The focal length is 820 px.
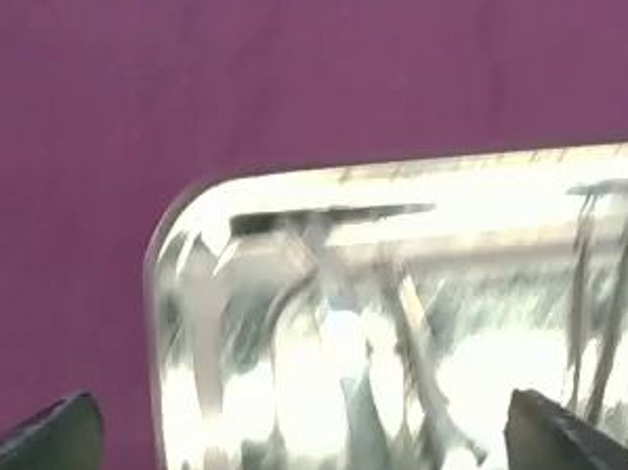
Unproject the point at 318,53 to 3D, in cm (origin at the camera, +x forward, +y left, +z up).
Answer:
(31.0, -0.2, 6.8)

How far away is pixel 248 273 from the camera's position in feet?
0.93

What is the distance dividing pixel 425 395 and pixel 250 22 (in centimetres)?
15.3

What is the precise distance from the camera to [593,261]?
0.29 metres

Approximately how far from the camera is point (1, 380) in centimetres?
27.0

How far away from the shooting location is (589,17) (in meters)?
0.32

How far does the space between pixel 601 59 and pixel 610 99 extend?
1.7 cm

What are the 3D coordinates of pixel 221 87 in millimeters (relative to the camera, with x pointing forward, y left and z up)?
(304, 34, 54)

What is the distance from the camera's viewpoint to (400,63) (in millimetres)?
311

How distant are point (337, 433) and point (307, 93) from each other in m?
0.12

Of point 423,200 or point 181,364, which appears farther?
point 423,200

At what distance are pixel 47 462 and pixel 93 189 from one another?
183mm

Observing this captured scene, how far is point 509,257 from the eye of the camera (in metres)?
0.29

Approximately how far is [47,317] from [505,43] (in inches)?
7.72

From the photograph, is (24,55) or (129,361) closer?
(129,361)

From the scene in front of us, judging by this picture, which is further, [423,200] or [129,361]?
[423,200]

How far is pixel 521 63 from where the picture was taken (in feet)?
1.03

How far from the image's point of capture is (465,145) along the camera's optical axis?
30.3cm

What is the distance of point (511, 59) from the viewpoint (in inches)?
12.36

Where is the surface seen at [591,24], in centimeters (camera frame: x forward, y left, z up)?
(32.0, -10.9, 8.3)
